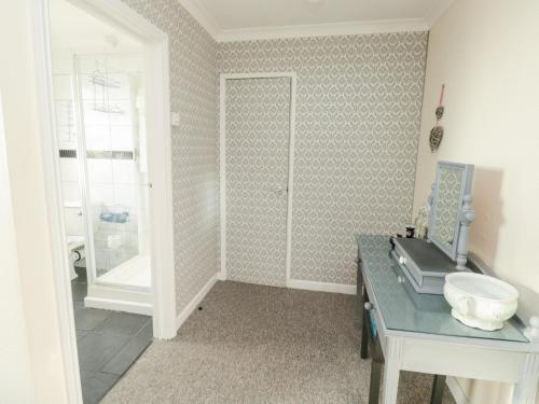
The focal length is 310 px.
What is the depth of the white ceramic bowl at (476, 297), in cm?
112.0
